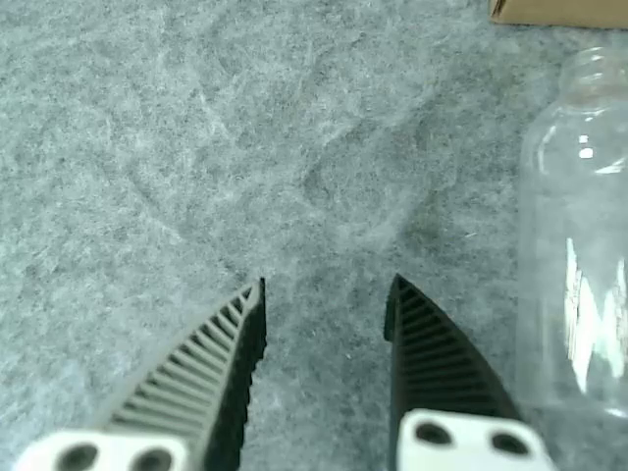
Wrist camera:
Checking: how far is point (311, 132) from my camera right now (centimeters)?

Maybe 16.0 cm.

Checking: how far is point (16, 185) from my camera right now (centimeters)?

About 17.0 cm.

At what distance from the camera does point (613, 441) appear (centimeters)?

Estimated at 12.7 cm.

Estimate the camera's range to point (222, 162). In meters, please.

0.161 m.

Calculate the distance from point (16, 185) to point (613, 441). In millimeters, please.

Around 219 mm, point to point.

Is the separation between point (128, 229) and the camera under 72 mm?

no

